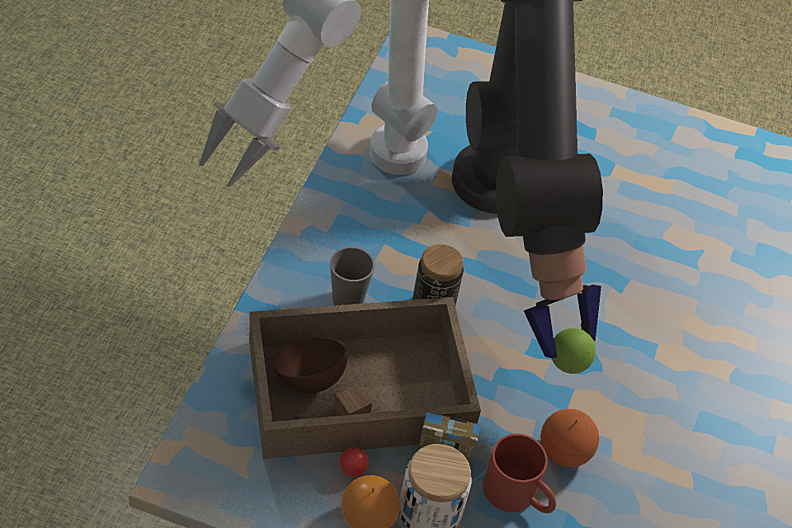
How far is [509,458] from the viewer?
176.7cm

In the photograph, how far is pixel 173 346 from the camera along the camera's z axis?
111.00 inches

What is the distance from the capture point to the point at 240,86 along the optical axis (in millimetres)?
1751

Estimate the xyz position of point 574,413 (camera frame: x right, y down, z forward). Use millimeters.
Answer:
(249, 209, 1765)

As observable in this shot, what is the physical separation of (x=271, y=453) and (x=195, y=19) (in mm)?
2052

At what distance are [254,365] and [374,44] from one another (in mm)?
1904

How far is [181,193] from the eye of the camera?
3.109 m

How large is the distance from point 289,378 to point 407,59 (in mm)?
529

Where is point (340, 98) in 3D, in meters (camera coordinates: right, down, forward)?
(-0.149, -0.442, 3.381)

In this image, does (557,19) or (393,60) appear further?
(393,60)

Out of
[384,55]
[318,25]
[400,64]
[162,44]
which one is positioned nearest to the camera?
[318,25]

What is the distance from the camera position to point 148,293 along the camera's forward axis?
114.37 inches

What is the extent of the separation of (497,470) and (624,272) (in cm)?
49.6

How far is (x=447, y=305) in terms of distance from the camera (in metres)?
1.861

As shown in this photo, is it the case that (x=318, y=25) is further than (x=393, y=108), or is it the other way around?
(x=393, y=108)

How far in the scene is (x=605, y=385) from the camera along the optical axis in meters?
1.891

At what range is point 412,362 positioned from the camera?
1878 millimetres
